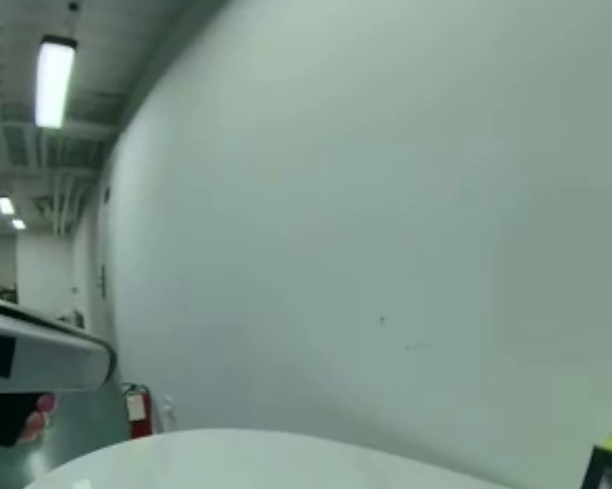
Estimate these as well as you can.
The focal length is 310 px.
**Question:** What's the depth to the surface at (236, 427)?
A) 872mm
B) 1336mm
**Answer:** A

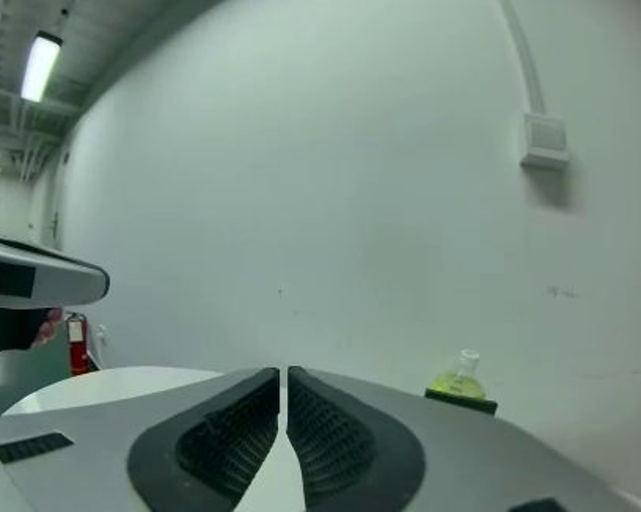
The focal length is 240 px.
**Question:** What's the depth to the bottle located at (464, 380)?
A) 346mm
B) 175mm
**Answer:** A

